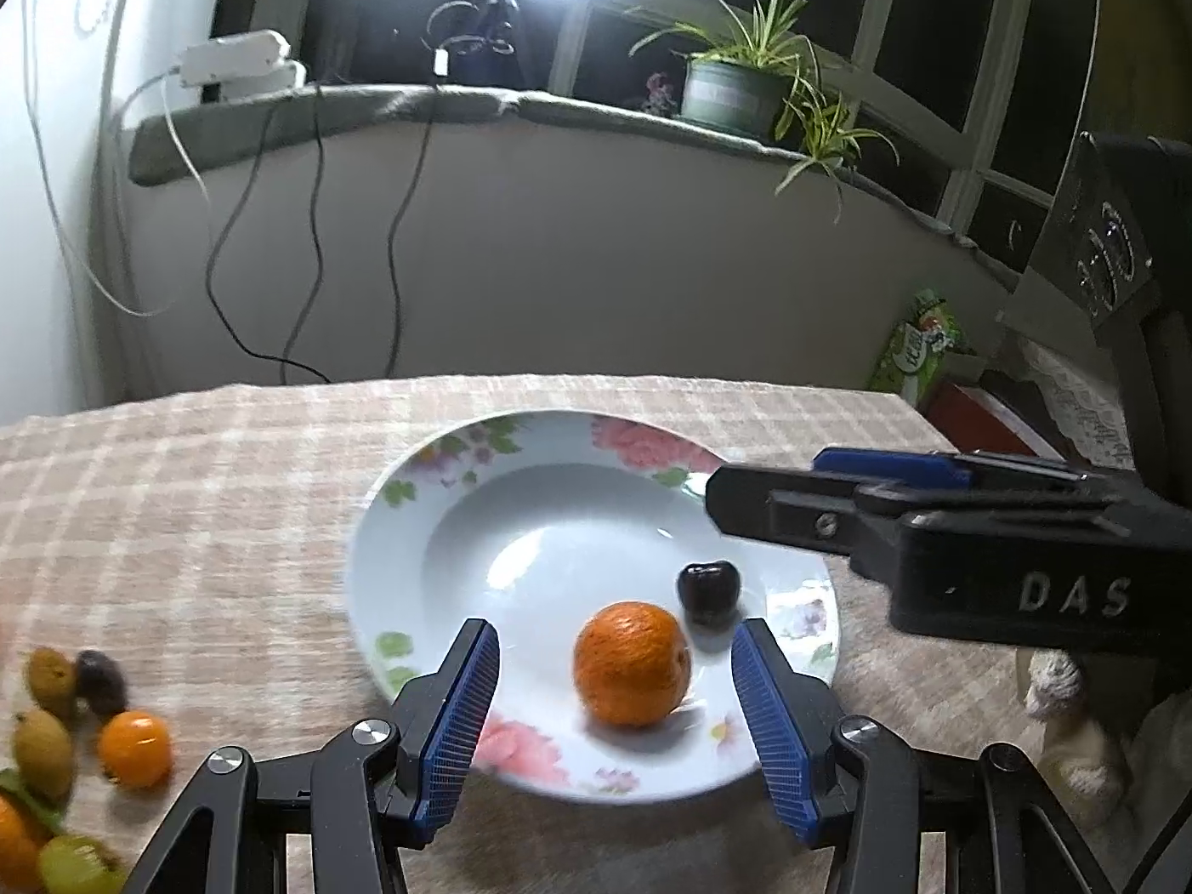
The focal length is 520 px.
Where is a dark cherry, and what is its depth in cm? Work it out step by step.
Location: (709, 594)
Opposite edges: (678, 595), (740, 595)
Size in the image = 740 − 678 = 62 px
Actual size ≈ 2.4 cm
Distance = focal length × actual size / size in the image = 520 × 2.4 / 62 = 20.1 cm
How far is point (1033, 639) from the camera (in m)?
0.063
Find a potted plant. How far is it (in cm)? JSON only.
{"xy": [737, 83], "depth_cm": 50.1}
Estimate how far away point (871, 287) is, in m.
0.730
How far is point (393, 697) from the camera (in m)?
0.121
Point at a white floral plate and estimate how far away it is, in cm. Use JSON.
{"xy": [456, 492], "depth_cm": 20.4}
